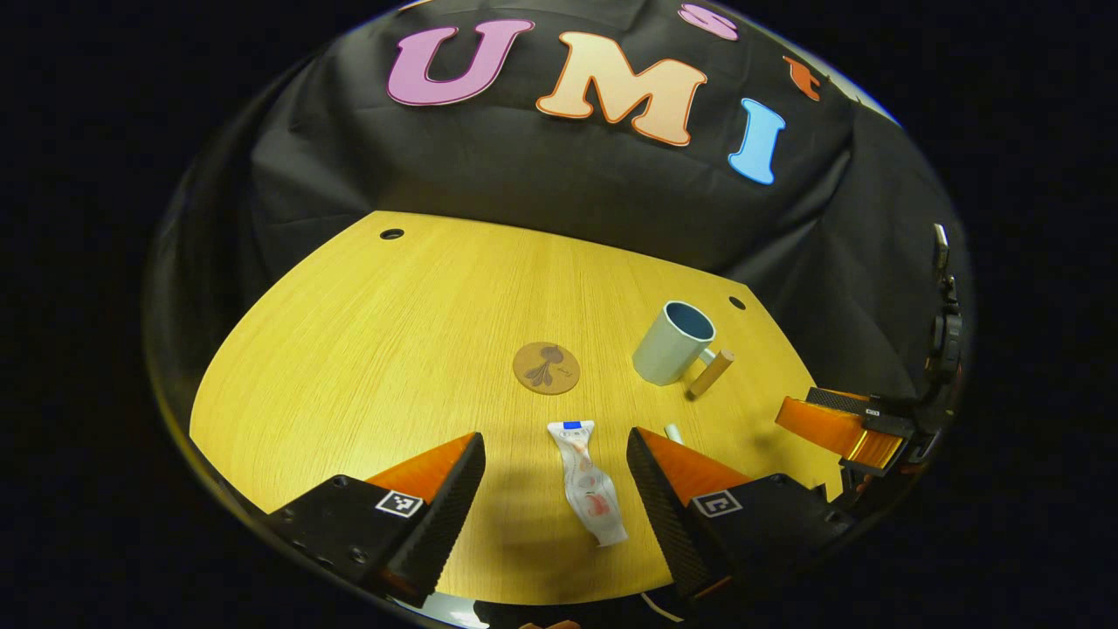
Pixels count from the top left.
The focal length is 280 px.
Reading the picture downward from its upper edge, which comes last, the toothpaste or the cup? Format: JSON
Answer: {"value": "the toothpaste"}
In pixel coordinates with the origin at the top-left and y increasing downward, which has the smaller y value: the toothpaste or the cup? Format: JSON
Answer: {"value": "the cup"}
